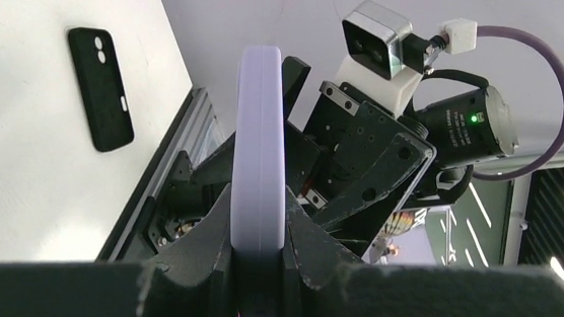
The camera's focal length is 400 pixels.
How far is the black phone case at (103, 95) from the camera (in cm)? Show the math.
Real size ≈ 14.9 cm
Endpoints: (87, 28), (116, 148)
Apparent size = √((116 − 87)² + (148 − 28)²) = 123 px
Distance from the camera = focal length × real size / apparent size = 400 × 14.9 / 123 = 48.5 cm
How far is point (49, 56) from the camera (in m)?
0.41
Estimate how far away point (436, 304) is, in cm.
3.2
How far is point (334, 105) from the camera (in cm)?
30.2
